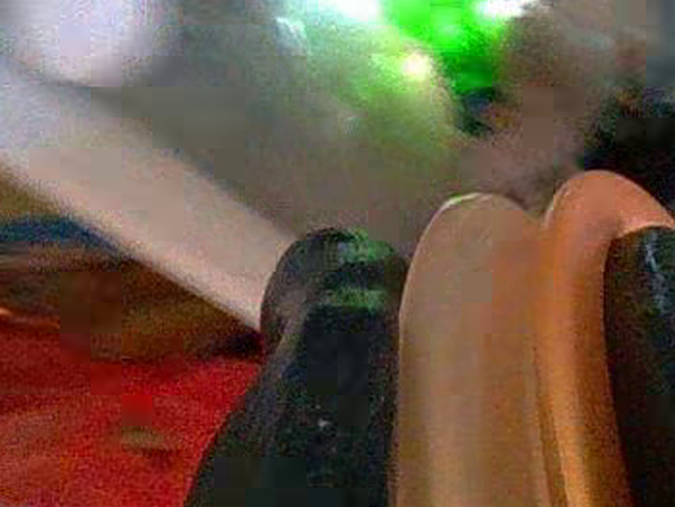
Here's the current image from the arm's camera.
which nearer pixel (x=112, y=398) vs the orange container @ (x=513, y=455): the orange container @ (x=513, y=455)
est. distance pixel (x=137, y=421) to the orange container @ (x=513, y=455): 295 millimetres
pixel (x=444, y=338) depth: 81 millimetres
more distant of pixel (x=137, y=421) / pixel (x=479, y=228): pixel (x=137, y=421)
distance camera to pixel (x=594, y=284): 86 millimetres
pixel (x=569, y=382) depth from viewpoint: 72 millimetres
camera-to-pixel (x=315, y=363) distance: 70 millimetres
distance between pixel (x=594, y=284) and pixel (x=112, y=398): 289 millimetres
